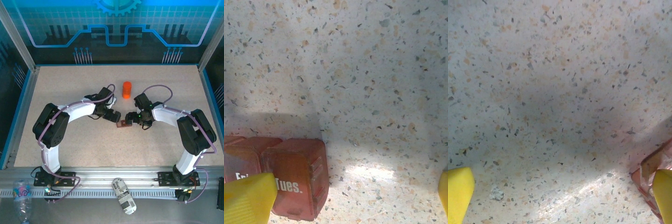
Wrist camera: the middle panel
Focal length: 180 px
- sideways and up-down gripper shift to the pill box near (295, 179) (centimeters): 3 left, 0 up
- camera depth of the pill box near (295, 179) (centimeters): 9
